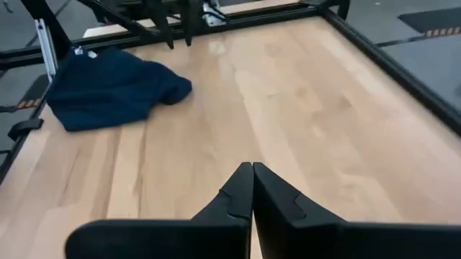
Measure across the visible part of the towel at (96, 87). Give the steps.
Real span ≈ 29.5 cm
Opposite edges: (48, 92), (187, 79)
Apparent span = √((187 − 48)² + (92 − 79)²) = 140 px
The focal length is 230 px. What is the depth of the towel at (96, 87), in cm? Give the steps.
Depth = focal length × real span / apparent span = 230 × 29.5 / 140 = 48.5 cm
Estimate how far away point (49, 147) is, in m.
0.416
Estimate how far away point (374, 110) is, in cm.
41.0
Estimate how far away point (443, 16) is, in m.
2.326
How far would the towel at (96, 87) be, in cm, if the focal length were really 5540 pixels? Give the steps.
Depth = focal length × real span / apparent span = 5540 × 29.5 / 140 = 1167.4 cm
